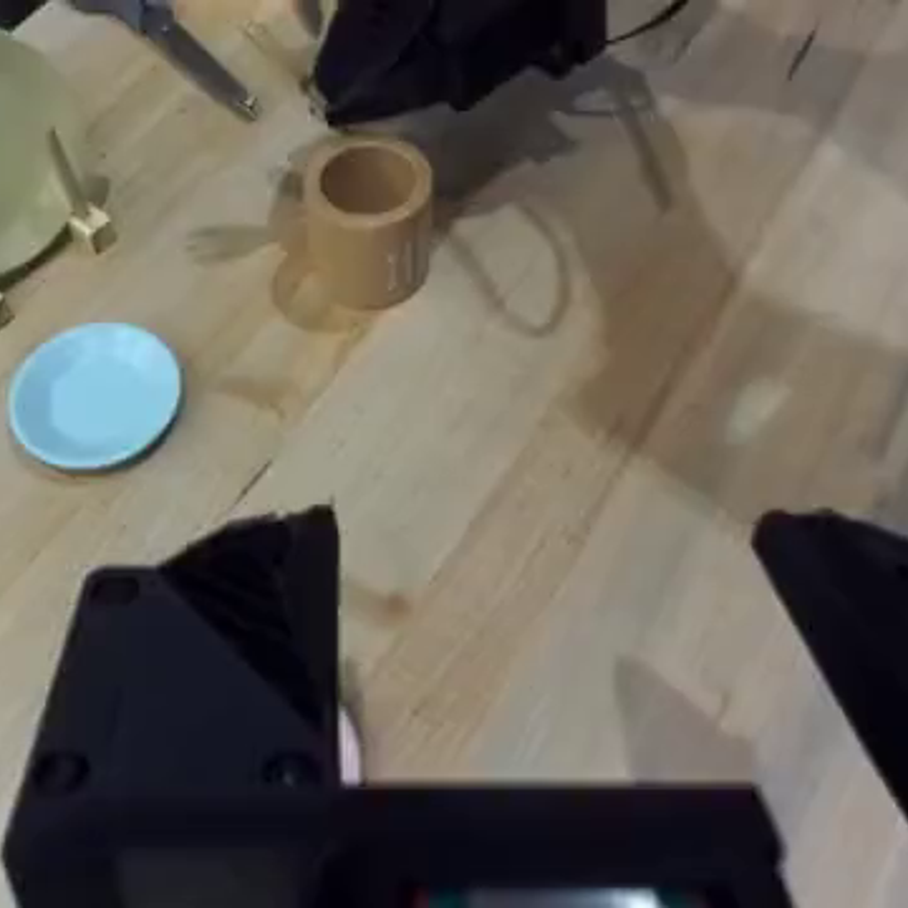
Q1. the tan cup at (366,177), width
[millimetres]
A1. About 57 millimetres, judging by the image.

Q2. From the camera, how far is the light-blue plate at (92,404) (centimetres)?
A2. About 42.9 centimetres.

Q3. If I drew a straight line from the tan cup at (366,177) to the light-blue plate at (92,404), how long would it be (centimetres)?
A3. Close to 16.9 centimetres.

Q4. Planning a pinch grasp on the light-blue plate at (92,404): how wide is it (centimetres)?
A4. Roughly 7.8 centimetres.

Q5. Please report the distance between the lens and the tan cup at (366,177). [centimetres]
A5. About 44.0 centimetres.

